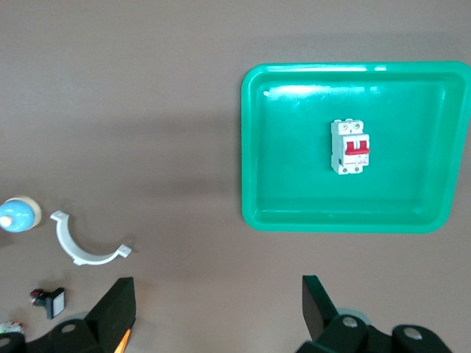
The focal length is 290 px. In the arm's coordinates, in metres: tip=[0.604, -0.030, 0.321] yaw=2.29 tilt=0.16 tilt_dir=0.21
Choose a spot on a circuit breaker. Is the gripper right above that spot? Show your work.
Circuit breaker: pixel (350, 143)
Going straight down, the gripper lands at: (242, 167)
Gap right in the picture ≈ 0.151 m
Gap up in the picture ≈ 0.045 m
Picture right, in the arm's axes = (cos(yaw), sin(yaw)) = (cos(2.29), sin(2.29)) = (-0.659, 0.752)
Picture up, in the arm's axes = (-sin(yaw), cos(yaw)) = (-0.752, -0.659)
Move = gap right × picture right + gap up × picture up = 0.151 × (-0.659, 0.752) + 0.045 × (-0.752, -0.659) = (-0.133, 0.084) m
Target = tip + move = (0.604, -0.030) + (-0.133, 0.084) = (0.471, 0.054) m
Length of the move = √((-0.133)² + 0.084²) = 0.157 m
Lined up (within 0.02 m)? 0.157 ≥ 0.02, so no
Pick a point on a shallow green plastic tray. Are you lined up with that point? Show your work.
Shallow green plastic tray: pixel (413, 106)
Going straight down, the gripper lands at: (242, 167)
Gap right in the picture ≈ 0.262 m
Gap up in the picture ≈ 0.095 m
Picture right, in the arm's axes = (cos(yaw), sin(yaw)) = (cos(2.29), sin(2.29)) = (-0.659, 0.752)
Picture up, in the arm's axes = (-sin(yaw), cos(yaw)) = (-0.752, -0.659)
Move = gap right × picture right + gap up × picture up = 0.262 × (-0.659, 0.752) + 0.095 × (-0.752, -0.659) = (-0.244, 0.134) m
Target = tip + move = (0.604, -0.030) + (-0.244, 0.134) = (0.360, 0.104) m
Length of the move = √((-0.244)² + 0.134²) = 0.278 m
Lined up (within 0.02 m)? 0.278 ≥ 0.02, so no
